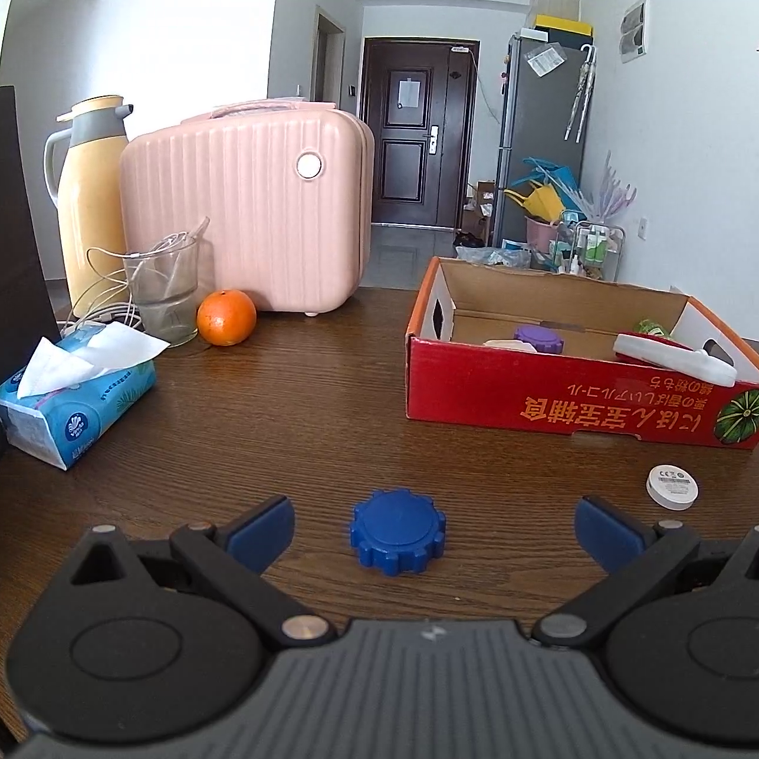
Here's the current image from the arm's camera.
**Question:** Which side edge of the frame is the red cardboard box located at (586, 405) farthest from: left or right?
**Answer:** left

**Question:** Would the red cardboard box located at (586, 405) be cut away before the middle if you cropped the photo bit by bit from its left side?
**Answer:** no

